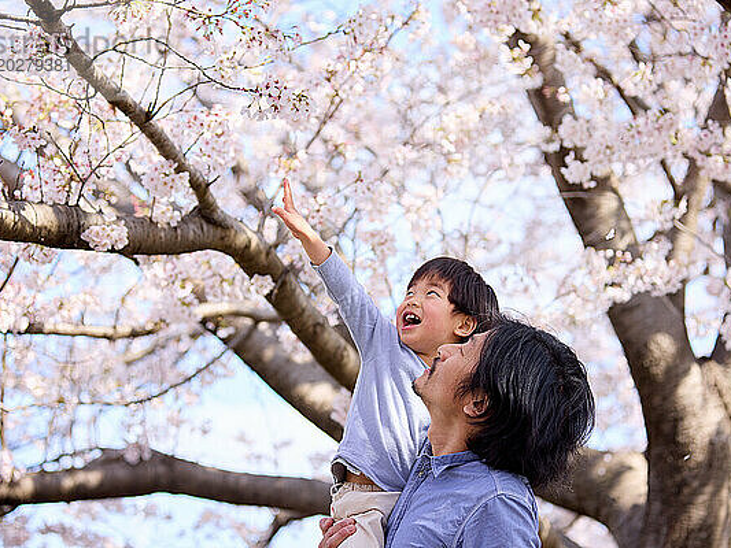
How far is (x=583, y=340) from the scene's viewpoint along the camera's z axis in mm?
7426

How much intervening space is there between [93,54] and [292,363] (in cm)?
275

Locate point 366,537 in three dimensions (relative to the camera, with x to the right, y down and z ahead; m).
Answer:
(0.00, 0.59, 1.97)

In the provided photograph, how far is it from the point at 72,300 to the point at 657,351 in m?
3.08

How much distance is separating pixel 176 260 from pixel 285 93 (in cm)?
179

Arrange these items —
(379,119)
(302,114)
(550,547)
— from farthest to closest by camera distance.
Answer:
(379,119) > (550,547) > (302,114)

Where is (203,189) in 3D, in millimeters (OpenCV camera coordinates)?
(-577, -301, 3151)

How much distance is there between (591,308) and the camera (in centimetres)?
500

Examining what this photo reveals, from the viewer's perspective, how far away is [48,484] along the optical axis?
4.66 meters

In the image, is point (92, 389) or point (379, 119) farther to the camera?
point (379, 119)

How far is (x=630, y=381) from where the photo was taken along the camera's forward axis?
7.96 m

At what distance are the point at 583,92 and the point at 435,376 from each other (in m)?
3.82

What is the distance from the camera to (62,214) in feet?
9.44

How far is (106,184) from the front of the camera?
3698 mm

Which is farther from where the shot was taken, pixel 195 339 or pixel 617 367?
pixel 617 367

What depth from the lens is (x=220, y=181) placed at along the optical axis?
514 centimetres

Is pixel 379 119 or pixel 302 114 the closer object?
pixel 302 114

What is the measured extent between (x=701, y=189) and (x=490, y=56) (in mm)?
1935

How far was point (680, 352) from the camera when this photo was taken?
15.8 feet

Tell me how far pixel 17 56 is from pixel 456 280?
1.50m

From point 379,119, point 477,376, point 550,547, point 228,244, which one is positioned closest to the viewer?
point 477,376

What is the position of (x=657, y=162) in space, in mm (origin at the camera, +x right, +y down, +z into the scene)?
(1790, -685, 5361)

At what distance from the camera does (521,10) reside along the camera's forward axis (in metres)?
4.59
